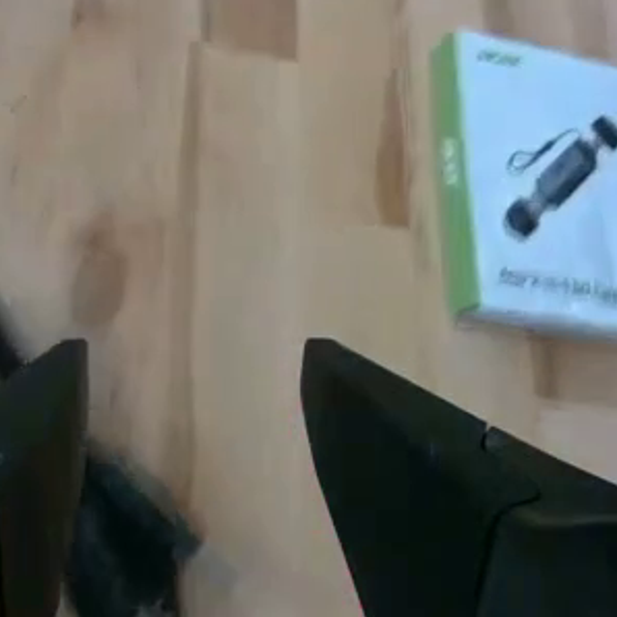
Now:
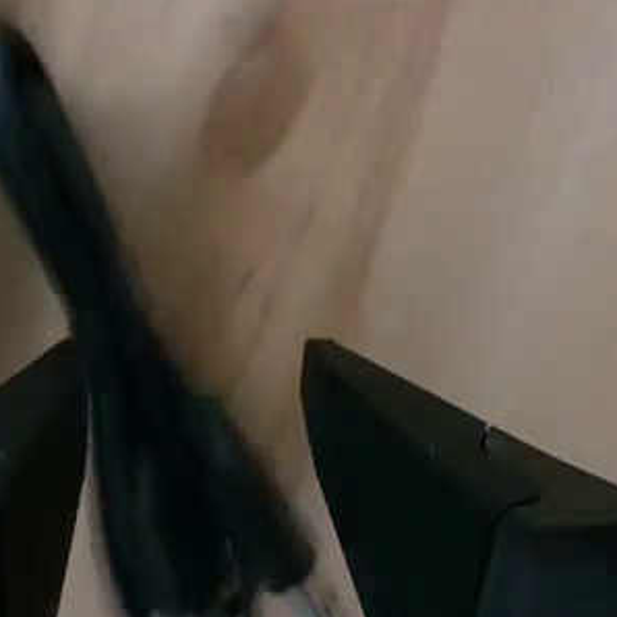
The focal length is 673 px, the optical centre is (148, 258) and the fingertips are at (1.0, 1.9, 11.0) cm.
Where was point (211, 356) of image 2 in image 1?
[104, 445]
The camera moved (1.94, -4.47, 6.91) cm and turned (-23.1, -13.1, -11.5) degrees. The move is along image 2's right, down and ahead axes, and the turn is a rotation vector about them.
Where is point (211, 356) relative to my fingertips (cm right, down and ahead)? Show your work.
Same point in image 1: (104, 445)
Lens distortion: small
Corrected for the turn = (104, 445) rotated by (23.1, 13.1, 11.5) degrees = (250, 173)
Parallax in y = 173 - 356 = -183 px
Pixels from centre = 173 - 258 = -85 px
Depth = (focal length * move down - pixels from centre * move ahead) / parallax = (673 * (-4.47) - (-85) * 6.91) / (-183) = (-3008.31 - (-587.35)) / (-183) = -2420.96 / (-183) = 13.2 cm
Right of the camera = (x - centre x) * depth / focal length = (211 - 148) * 13.2 / 673 = 1.2 cm
Down from the camera = (y - centre y) * depth / focal length = (356 - 258) * 13.2 / 673 = 1.9 cm
From the fingertips = (right, down, depth) - fingertips = (1.2, 1.9, 13.2) - (1.0, 1.9, 11.0) = (0.2, 0.0, 2.2) cm
Between the fingers? no
